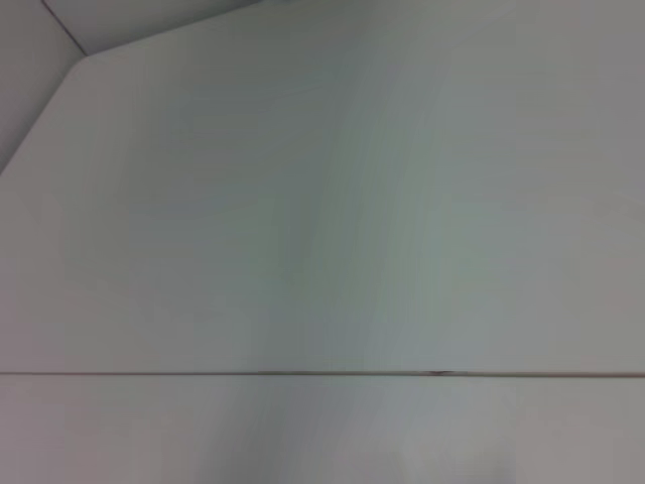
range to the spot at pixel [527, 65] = 574 mm
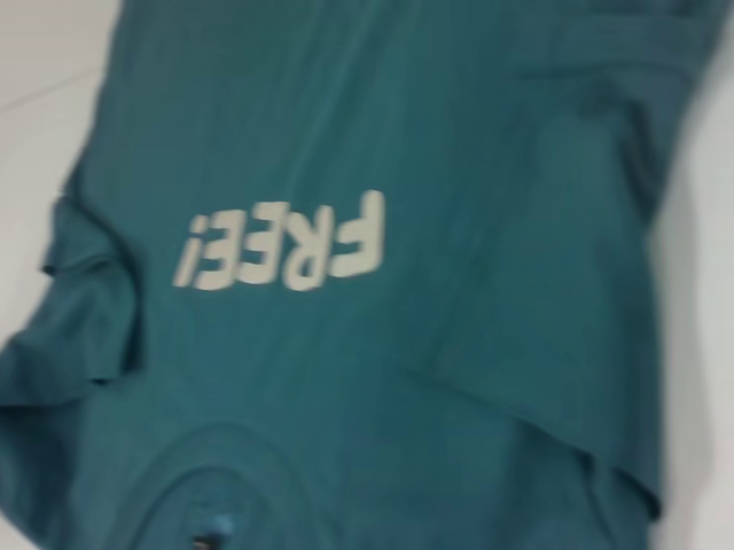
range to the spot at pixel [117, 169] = 562 mm
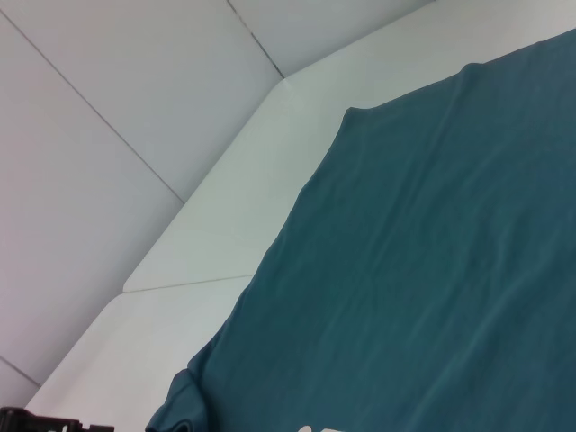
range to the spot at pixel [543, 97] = 503 mm
